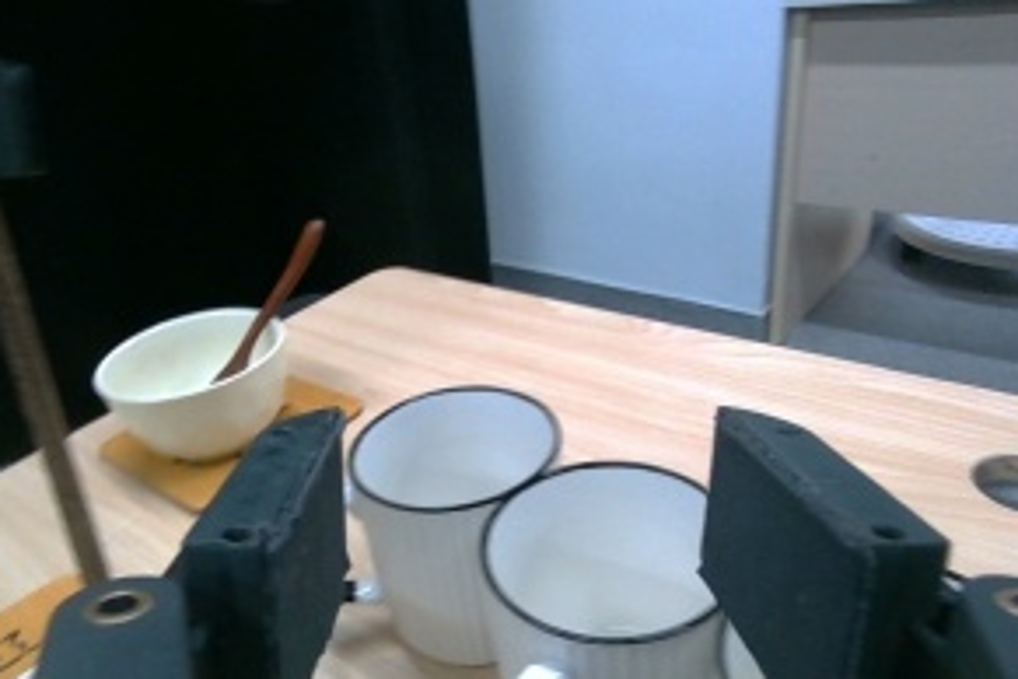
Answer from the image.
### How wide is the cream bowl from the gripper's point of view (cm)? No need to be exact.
12

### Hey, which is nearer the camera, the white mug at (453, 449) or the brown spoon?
white mug

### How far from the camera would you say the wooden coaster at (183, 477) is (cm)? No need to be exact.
49

